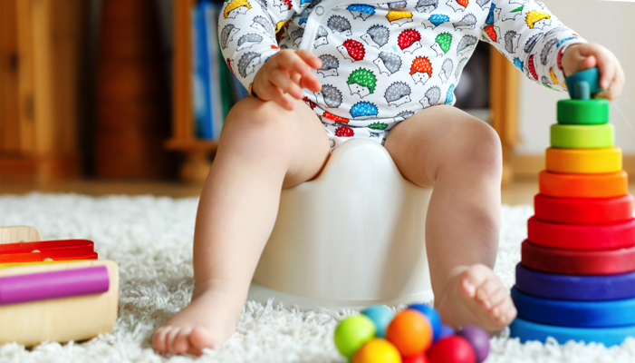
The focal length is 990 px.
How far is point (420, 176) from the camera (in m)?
1.192
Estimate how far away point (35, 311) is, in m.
0.981
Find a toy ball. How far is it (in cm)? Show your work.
Location: (409, 332)
Opposite edges: (396, 315), (424, 350)
Apparent size = √((424 - 396)² + (350 - 315)²) = 45 px
Actual size ≈ 4.1 cm
Depth = focal length · actual size / apparent size = 990 · 4.1 / 45 = 90.2 cm
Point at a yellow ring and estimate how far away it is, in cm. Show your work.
Location: (583, 161)
Opposite edges: (546, 161), (620, 160)
Apparent size = √((620 - 546)² + (161 - 160)²) = 74 px
Actual size ≈ 7.3 cm
Depth = focal length · actual size / apparent size = 990 · 7.3 / 74 = 97.7 cm
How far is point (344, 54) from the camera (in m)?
1.267
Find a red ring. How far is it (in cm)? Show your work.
Location: (583, 210)
Opposite edges: (533, 207), (632, 210)
Apparent size = √((632 - 533)² + (210 - 207)²) = 99 px
Actual size ≈ 9.7 cm
Depth = focal length · actual size / apparent size = 990 · 9.7 / 99 = 97.0 cm
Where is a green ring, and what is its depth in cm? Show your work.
Location: (582, 136)
Opposite edges: (551, 136), (613, 136)
Apparent size = 613 - 551 = 62 px
Actual size ≈ 6.1 cm
Depth = focal length · actual size / apparent size = 990 · 6.1 / 62 = 97.4 cm
